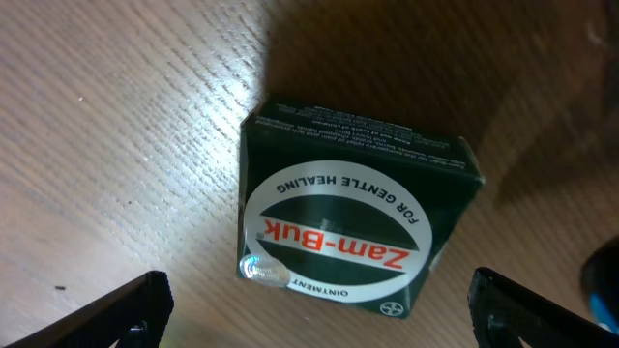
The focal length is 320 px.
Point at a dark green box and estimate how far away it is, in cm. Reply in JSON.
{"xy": [360, 185], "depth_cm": 8.1}
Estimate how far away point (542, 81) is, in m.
0.09
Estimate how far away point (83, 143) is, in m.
0.12
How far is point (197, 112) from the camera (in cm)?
10.7
